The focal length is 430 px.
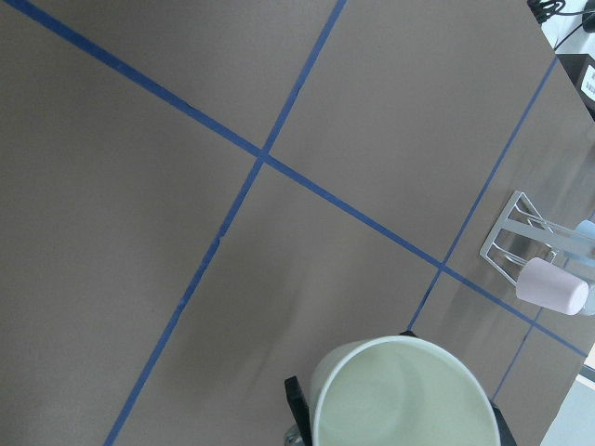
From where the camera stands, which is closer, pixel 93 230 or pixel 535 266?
pixel 93 230

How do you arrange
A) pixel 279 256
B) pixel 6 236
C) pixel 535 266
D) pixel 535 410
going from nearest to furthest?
1. pixel 6 236
2. pixel 279 256
3. pixel 535 266
4. pixel 535 410

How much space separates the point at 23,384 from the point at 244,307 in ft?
0.771

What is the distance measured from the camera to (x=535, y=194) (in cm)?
80.3

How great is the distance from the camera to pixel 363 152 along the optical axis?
0.557 m

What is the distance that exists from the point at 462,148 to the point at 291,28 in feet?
1.112

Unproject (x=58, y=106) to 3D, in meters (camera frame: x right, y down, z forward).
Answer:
(-0.203, -0.101, 0.365)

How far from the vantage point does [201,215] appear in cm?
46.3

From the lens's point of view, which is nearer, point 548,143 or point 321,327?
point 321,327

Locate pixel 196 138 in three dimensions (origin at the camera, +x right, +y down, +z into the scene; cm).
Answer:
(-10.2, -8.8, 43.6)

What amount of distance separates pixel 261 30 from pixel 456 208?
0.421 m

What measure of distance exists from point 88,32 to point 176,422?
43.3cm

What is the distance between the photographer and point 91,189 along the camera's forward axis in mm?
398

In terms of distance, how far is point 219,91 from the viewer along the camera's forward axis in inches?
17.13

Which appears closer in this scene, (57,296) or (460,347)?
(57,296)

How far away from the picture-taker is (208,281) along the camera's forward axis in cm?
49.2

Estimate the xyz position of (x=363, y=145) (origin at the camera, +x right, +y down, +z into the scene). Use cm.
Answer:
(8.3, -10.3, 55.2)

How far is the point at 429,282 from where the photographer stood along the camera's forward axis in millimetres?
709

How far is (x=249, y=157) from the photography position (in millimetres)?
474

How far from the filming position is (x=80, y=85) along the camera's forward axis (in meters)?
0.370

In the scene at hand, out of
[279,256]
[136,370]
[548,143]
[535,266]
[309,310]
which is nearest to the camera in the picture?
[136,370]

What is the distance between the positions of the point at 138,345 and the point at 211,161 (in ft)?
0.702

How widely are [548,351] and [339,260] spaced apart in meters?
0.754
